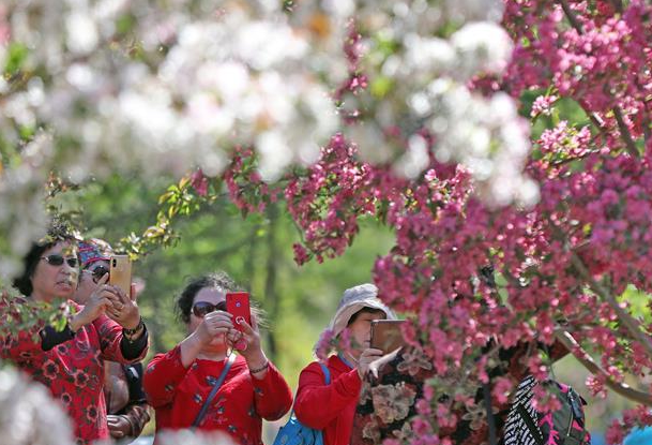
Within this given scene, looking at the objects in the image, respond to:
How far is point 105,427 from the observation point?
12.6m

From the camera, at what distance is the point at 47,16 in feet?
19.9

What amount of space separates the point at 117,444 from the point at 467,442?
3.08m

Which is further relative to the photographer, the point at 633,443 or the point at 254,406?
the point at 633,443

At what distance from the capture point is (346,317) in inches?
478

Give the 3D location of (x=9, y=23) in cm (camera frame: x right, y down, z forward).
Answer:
(-69, -44, 627)

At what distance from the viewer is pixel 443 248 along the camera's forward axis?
888cm

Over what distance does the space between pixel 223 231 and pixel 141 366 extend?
18.1 meters

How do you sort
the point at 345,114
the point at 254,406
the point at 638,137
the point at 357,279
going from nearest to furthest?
1. the point at 345,114
2. the point at 638,137
3. the point at 254,406
4. the point at 357,279

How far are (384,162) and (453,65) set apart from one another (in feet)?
7.96

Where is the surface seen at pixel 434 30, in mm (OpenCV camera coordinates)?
(266, -471, 7059)

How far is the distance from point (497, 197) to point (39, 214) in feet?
5.19

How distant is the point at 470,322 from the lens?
8.85 metres

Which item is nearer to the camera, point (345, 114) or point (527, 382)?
point (345, 114)

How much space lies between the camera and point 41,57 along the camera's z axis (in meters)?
6.36

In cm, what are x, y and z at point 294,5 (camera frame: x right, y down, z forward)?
(-8, -55, 729)

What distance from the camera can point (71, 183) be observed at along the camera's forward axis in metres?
11.2

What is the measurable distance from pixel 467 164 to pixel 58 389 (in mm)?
4225

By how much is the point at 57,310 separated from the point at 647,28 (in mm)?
2488

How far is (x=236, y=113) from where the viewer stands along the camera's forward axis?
20.1 ft

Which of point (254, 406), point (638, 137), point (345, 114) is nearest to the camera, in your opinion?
point (345, 114)

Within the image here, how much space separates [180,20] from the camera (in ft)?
21.3

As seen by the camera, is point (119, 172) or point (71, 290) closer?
point (119, 172)
